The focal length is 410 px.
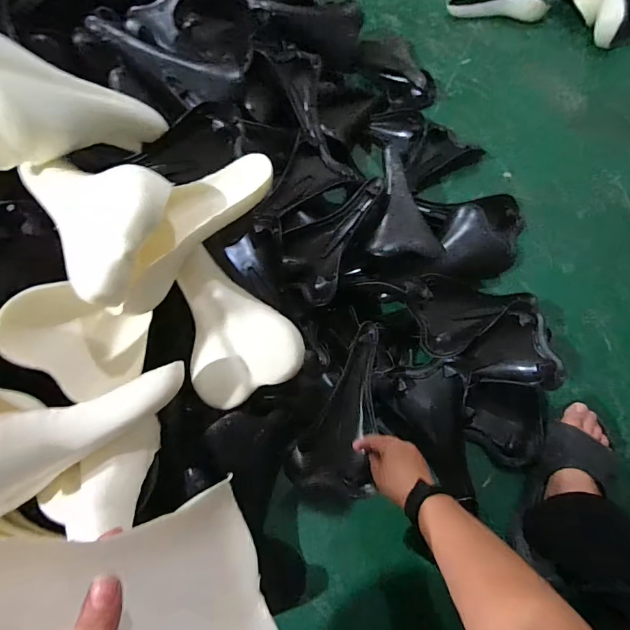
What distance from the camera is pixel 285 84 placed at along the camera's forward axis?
80.8 cm

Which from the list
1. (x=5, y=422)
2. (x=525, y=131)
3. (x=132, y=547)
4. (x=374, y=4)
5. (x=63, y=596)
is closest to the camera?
(x=63, y=596)

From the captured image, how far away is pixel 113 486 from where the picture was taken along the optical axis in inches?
18.25

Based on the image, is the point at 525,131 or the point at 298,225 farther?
the point at 525,131

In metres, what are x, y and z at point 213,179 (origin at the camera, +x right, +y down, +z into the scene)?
(-0.119, -0.162, 0.497)

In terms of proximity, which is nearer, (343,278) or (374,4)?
(343,278)

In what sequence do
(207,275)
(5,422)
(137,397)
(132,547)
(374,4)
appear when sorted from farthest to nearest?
(374,4) → (207,275) → (137,397) → (5,422) → (132,547)

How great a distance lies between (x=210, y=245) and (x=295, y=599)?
519 millimetres

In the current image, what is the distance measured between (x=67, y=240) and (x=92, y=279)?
2.19 inches

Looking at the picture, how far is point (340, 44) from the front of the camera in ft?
3.21

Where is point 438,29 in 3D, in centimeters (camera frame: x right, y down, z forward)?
(32.9, -75.5, 107.8)

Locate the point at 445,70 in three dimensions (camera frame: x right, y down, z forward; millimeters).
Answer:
(330, -611, 1017)

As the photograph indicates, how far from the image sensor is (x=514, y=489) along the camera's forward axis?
0.60m

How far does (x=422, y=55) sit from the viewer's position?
1.04 m

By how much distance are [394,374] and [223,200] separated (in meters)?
0.39

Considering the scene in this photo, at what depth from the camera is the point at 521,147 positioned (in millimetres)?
907

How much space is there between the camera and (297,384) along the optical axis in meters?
0.62

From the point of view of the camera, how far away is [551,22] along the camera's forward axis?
1083 mm

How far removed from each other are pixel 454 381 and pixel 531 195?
46.7 centimetres

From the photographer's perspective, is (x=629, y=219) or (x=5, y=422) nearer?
(x=5, y=422)

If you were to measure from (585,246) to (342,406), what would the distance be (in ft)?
1.93

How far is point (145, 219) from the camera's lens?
0.44 m

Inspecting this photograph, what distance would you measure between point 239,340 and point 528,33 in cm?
111.0
